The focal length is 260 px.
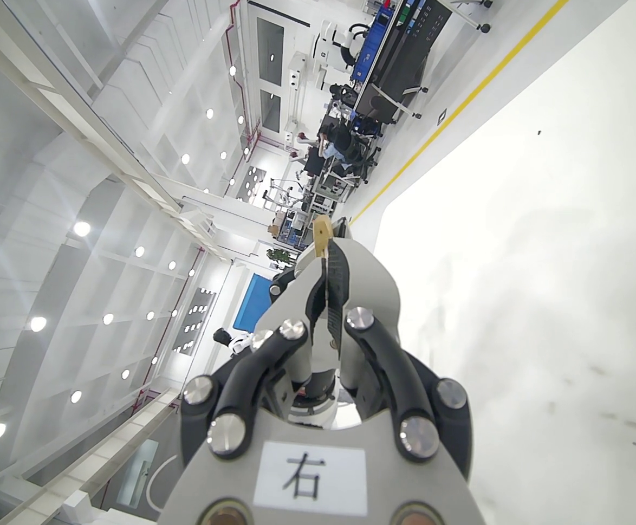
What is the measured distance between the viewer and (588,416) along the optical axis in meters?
0.15

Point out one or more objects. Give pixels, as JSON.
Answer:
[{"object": "small brass key", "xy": [321, 237]}]

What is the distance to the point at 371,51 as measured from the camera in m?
2.47

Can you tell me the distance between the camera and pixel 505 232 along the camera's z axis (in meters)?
0.26

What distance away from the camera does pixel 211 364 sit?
5699mm

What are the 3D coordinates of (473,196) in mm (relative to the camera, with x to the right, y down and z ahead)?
(196, -83, 326)

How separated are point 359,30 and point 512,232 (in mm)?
4285

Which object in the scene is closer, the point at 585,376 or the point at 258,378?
the point at 258,378

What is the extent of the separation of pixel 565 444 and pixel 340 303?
0.598 ft

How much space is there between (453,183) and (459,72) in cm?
257.6

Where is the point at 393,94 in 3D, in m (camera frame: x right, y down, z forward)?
(0.879, -1.949, 2.940)

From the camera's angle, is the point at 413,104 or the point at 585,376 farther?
the point at 413,104

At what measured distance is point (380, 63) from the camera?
264.9 centimetres

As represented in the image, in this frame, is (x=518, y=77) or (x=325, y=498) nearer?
(x=325, y=498)

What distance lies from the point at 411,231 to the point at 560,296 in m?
0.30

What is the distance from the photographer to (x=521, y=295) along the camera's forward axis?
8.71 inches

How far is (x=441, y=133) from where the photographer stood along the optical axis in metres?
2.17

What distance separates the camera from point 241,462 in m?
0.06
